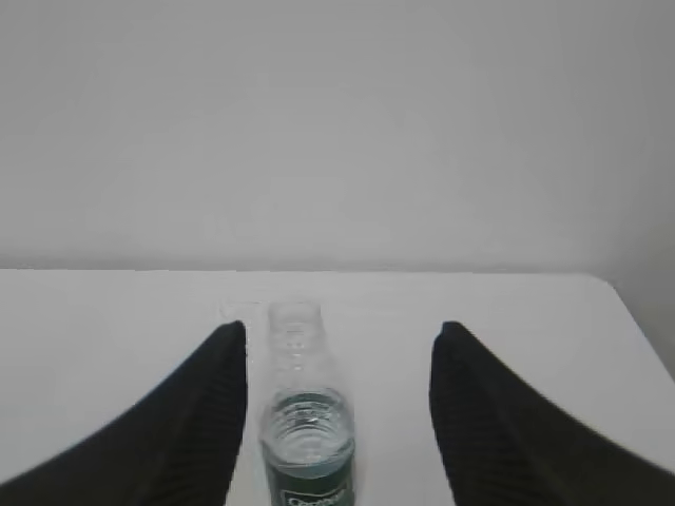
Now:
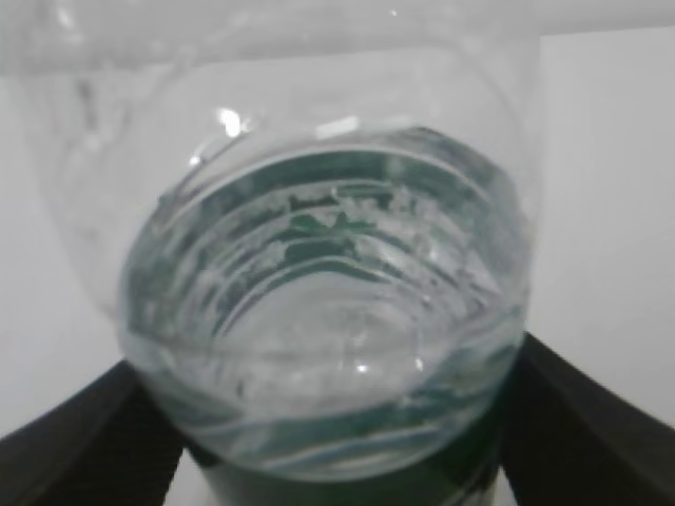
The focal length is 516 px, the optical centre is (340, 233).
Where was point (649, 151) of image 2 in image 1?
hidden
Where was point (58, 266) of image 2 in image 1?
hidden
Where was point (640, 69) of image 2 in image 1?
[455, 299]
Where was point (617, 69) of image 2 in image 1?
[444, 298]
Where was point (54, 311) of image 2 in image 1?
hidden
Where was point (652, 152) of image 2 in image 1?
hidden
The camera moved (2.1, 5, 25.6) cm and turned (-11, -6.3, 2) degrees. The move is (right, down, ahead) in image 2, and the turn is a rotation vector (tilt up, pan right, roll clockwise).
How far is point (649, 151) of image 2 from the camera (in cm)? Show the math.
Same point in image 1: hidden, so can't triangulate
Depth ≈ 23.0 cm
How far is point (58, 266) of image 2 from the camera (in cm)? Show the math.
Same point in image 1: hidden, so can't triangulate
Depth ≈ 22.6 cm
